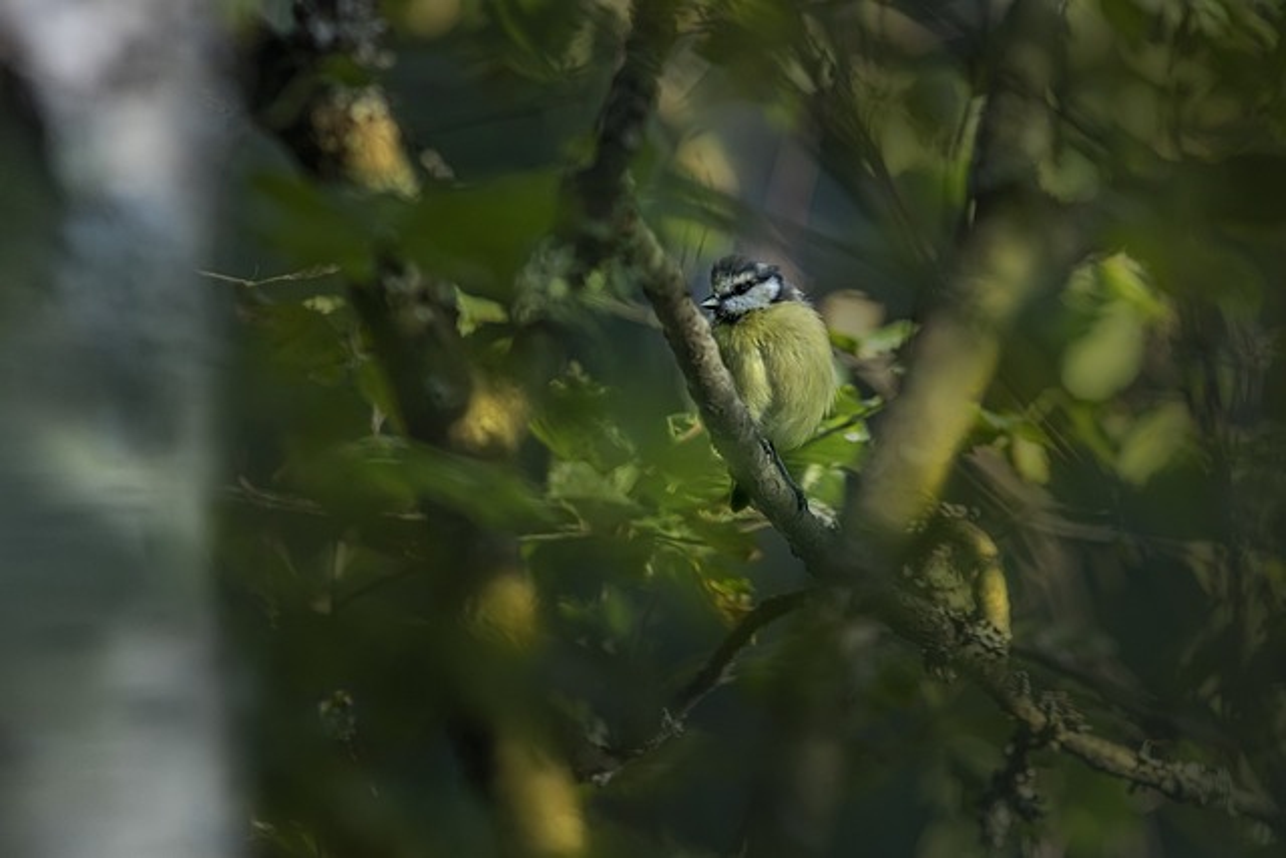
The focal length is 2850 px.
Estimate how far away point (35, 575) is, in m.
0.71
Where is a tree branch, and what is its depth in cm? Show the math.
Location: (702, 682)
Edge pixels: (597, 784), (814, 589)
Apparent size = sqrt((814 - 597)**2 + (784 - 589)**2) = 292 px
Actual size ~ 12.5 cm
Depth = focal length * actual size / apparent size = 2850 * 12.5 / 292 = 122.0 cm
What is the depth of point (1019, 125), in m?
1.30
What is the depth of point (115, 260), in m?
0.74
